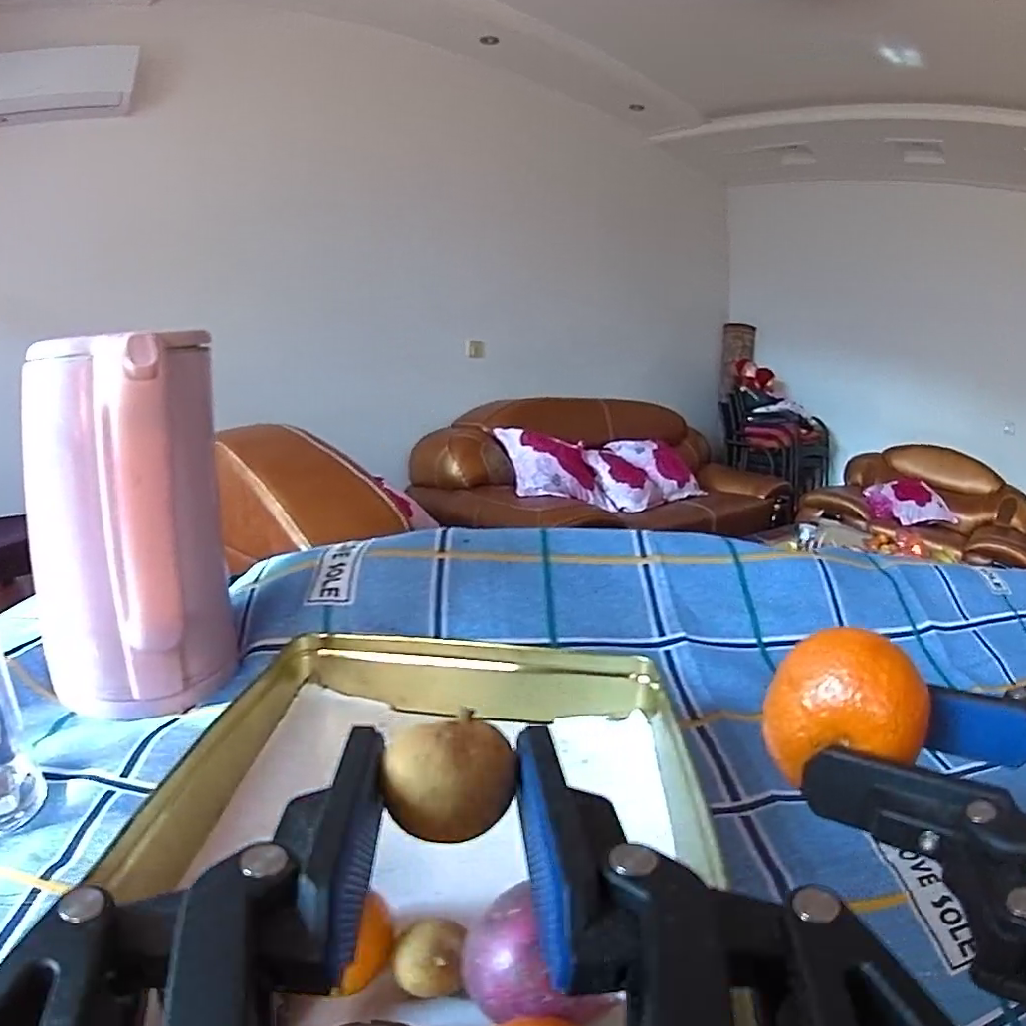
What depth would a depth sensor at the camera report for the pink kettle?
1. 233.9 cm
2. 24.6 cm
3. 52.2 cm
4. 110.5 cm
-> 2.
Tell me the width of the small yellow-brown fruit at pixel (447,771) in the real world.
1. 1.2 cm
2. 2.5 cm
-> 2.
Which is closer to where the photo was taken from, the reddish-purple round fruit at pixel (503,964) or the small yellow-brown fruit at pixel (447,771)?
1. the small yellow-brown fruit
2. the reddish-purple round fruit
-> 1.
